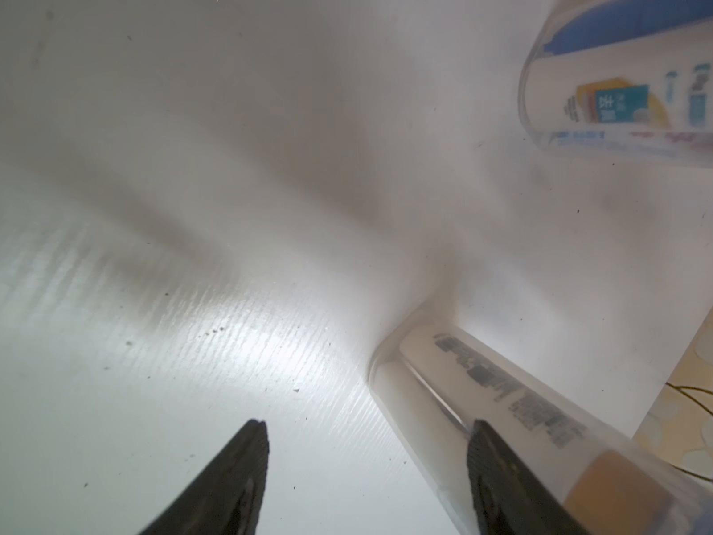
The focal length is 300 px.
Input: Quick one: depth of the spot at [211, 152]?
Output: Looks like 0.109 meters.
Input: For the log: distance between the spot at [211, 152] and the spot at [126, 294]?
Output: My estimate is 0.058 meters.
Input: Let me know the depth of the spot at [126, 294].
Output: 0.112 meters or so.
